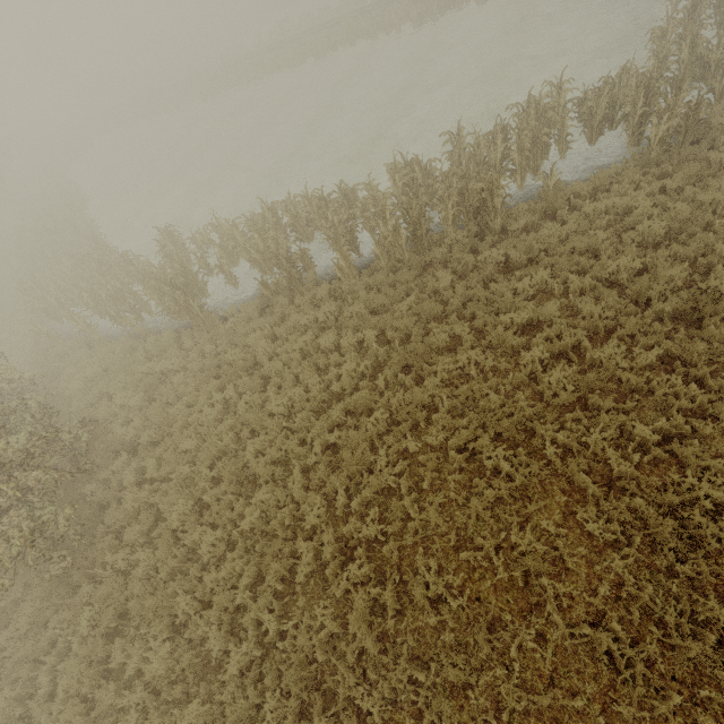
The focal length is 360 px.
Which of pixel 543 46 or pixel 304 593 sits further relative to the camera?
pixel 543 46

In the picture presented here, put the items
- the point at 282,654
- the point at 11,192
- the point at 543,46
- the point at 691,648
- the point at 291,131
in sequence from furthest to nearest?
the point at 11,192 > the point at 291,131 > the point at 543,46 > the point at 282,654 > the point at 691,648

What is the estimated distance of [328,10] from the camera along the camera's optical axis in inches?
1329

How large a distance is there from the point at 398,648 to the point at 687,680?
3690 millimetres

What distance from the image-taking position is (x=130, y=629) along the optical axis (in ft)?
24.5

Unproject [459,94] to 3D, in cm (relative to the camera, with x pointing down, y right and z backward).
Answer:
(-1323, 484, -1791)

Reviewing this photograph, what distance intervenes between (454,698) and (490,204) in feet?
34.2

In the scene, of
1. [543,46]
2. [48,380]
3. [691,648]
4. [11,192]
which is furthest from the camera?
[11,192]

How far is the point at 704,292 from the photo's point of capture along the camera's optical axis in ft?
24.6

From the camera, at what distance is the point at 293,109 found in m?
25.5

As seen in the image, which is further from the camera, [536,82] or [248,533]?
[536,82]

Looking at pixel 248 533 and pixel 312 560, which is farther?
pixel 248 533

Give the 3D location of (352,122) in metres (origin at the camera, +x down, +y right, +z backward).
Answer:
(-13.55, -0.54, -20.50)

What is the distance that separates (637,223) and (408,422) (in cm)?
770

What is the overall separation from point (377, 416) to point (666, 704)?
5964mm

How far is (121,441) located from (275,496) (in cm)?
549

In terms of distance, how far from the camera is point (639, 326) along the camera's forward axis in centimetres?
715

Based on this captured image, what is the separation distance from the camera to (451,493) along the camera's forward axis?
6.77 metres

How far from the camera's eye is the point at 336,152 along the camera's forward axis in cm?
1897

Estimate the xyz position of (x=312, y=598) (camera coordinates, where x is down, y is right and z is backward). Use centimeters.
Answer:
(440, -91, -672)

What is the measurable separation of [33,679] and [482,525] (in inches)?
387

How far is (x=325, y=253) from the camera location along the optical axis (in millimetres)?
13312
